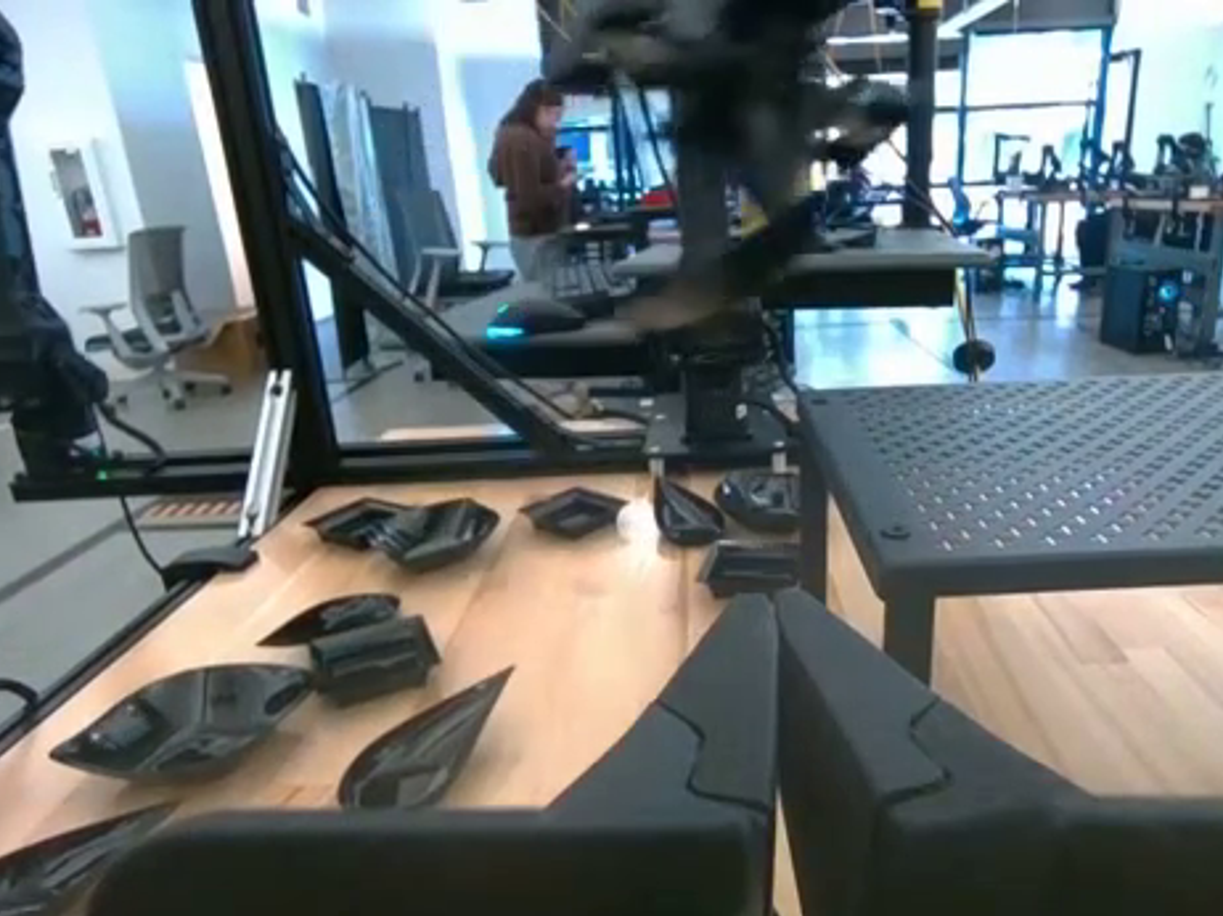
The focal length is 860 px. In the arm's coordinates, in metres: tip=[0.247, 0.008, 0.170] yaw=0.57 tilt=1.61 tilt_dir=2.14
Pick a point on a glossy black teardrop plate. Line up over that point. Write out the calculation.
Glossy black teardrop plate: pixel (408, 766)
Where the gripper would land: below the image
Error right in the image ≈ -0.141 m
Error up in the image ≈ 0.214 m
Image right, in the arm's axes = (cos(yaw), sin(yaw)) = (cos(0.57), sin(0.57)) = (0.842, 0.540)
Image up, in the arm's axes = (-sin(yaw), cos(yaw)) = (-0.540, 0.842)
Move = error right × image right + error up × image up = -0.141 × (0.842, 0.540) + 0.214 × (-0.540, 0.842) = (-0.234, 0.104) m
Goal = tip + move = (0.247, 0.008) + (-0.234, 0.104) = (0.013, 0.112) m
Distance to move = √((-0.234)² + 0.104²) = 0.256 m
Lined up before moving (within 0.02 m)? 0.256 ≥ 0.02, so no
